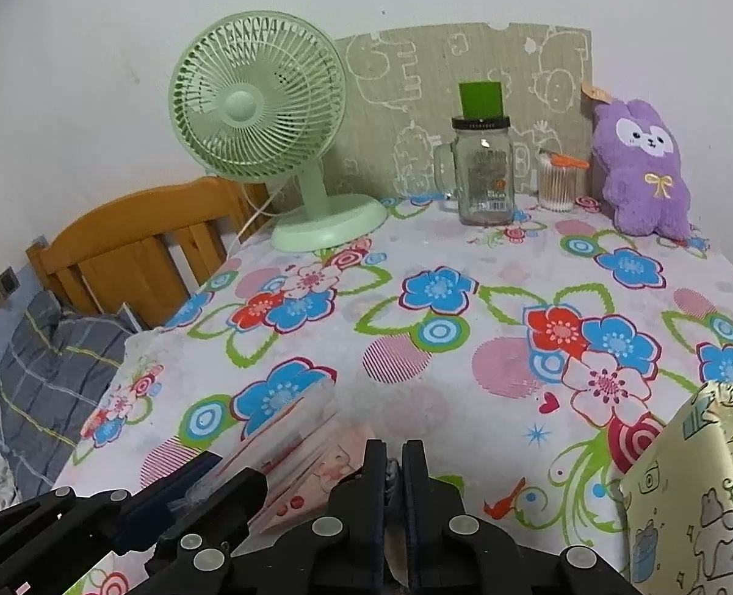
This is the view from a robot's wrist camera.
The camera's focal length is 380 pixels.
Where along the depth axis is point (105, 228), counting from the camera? Roughly 0.751 metres from the viewpoint.
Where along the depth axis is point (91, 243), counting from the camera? Roughly 0.791 metres from the viewpoint.
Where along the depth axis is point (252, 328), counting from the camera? Roughly 0.364 metres from the viewpoint.
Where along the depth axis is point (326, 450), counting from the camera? Roughly 0.157 metres from the viewpoint.
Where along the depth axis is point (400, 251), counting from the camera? Roughly 0.439 metres from the viewpoint.
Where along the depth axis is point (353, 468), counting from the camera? Roughly 0.146 metres from the viewpoint.
